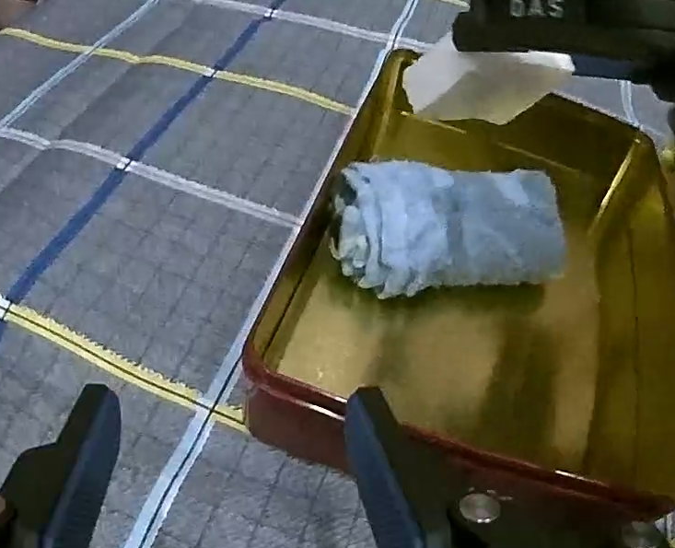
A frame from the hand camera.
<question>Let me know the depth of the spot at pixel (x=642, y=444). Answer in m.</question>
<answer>0.207</answer>
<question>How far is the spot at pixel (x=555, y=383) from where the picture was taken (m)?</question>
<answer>0.248</answer>
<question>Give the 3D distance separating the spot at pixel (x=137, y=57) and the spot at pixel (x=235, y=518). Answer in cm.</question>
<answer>32.1</answer>
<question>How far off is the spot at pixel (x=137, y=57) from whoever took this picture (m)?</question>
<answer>0.367</answer>
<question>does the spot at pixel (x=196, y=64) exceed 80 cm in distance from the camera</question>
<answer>no</answer>
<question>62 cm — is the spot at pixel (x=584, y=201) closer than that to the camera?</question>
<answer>yes</answer>
